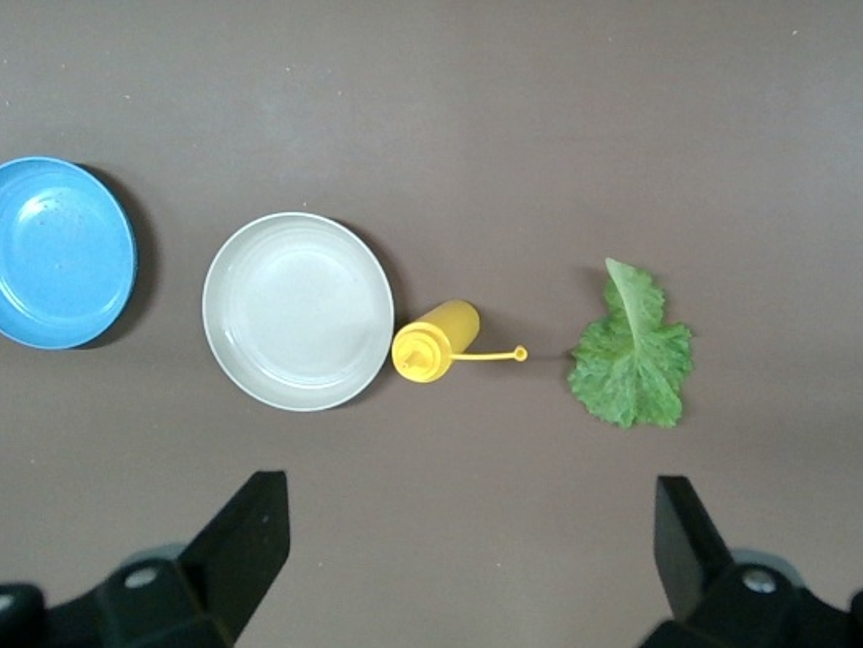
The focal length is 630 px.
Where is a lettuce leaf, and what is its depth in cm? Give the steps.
Pixel: (632, 357)
Edge pixels: (612, 424), (660, 289)
Size in pixels = sqrt((660 - 612)^2 + (424 - 289)^2) = 143 px
Real size ≈ 13.9 cm
Distance = focal length * real size / size in pixels = 630 * 13.9 / 143 = 61.2 cm
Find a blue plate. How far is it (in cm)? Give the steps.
Pixel: (67, 251)
Edge pixels: (66, 162), (66, 347)
Size in pixels = 347 - 162 = 185 px
Real size ≈ 19.0 cm
Distance = focal length * real size / size in pixels = 630 * 19.0 / 185 = 64.7 cm
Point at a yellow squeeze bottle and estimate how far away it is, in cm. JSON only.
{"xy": [434, 341], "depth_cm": 47.5}
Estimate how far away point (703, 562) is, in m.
0.114
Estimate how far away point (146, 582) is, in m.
0.104
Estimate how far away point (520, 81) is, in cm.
59.8
